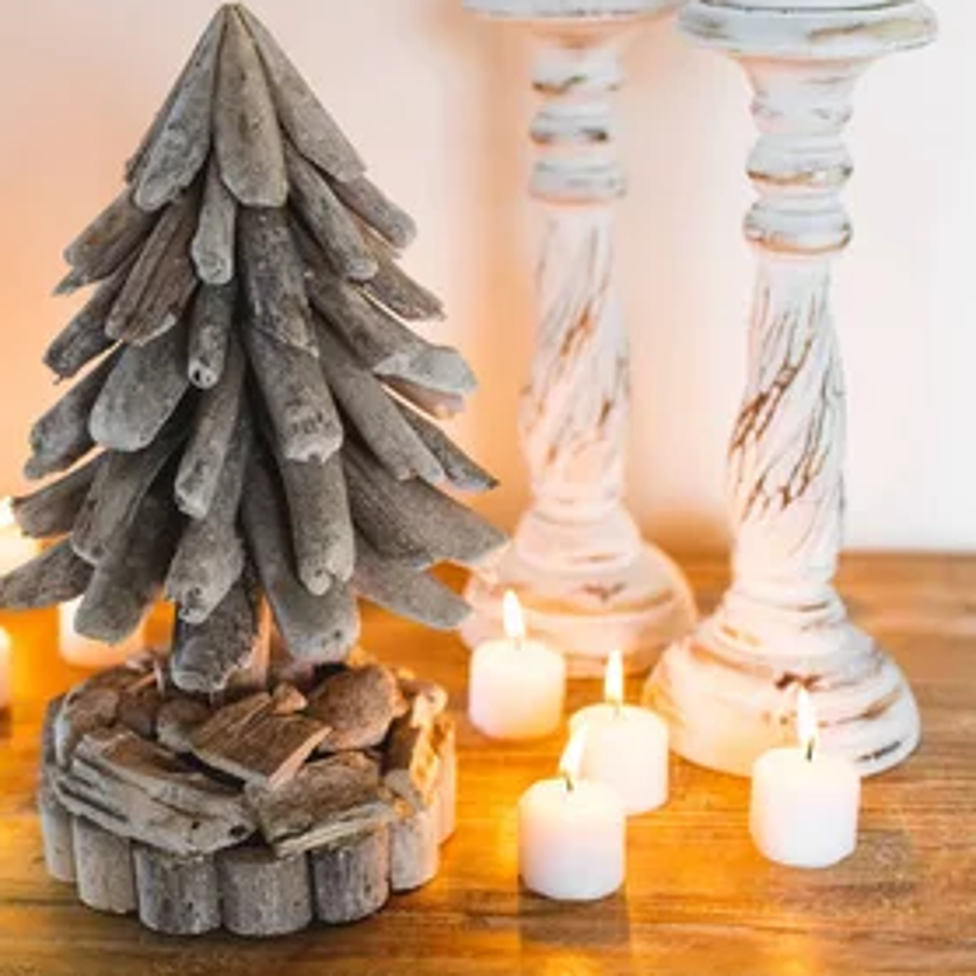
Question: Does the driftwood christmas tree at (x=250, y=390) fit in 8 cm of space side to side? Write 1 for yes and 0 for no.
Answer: 0

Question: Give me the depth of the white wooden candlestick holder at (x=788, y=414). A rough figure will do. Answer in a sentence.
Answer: Along the camera's viewing axis, the white wooden candlestick holder at (x=788, y=414) is 120 cm out.

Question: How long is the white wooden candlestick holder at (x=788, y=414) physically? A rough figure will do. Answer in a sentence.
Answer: The longest visible dimension of the white wooden candlestick holder at (x=788, y=414) is 28 cm.

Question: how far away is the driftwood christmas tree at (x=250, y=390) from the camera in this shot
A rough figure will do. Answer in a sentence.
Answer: In camera coordinates, the driftwood christmas tree at (x=250, y=390) has a depth of 115 cm.

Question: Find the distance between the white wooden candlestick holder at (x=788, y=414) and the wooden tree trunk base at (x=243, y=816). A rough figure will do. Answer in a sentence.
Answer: In the real scene, the white wooden candlestick holder at (x=788, y=414) and the wooden tree trunk base at (x=243, y=816) are separated by 27 cm, point to point.

